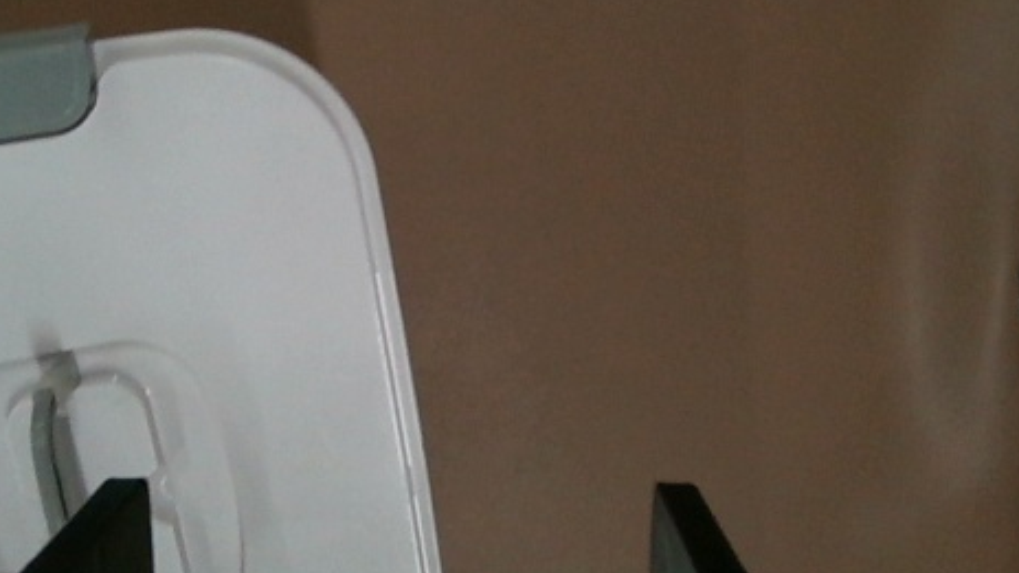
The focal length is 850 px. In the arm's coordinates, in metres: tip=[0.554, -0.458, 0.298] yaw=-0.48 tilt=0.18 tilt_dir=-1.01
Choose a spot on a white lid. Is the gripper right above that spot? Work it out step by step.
White lid: at (192, 242)
Going straight down, the gripper lands at: (362, 309)
Error right in the picture ~ -0.057 m
Error up in the picture ~ 0.028 m
Picture right, in the arm's axes = (cos(yaw), sin(yaw)) = (cos(-0.48), sin(-0.48)) = (0.887, -0.462)
Picture up, in the arm's axes = (-sin(yaw), cos(yaw)) = (0.462, 0.887)
Move = error right * picture right + error up * picture up = -0.057 * (0.887, -0.462) + 0.028 * (0.462, 0.887) = (-0.038, 0.051) m
New position = tip + move = (0.554, -0.458) + (-0.038, 0.051) = (0.516, -0.407) m
Distance to move = sqrt((-0.038)**2 + 0.051**2) = 0.064 m
Lined up (within 0.02 m)? 0.064 >= 0.02, so no
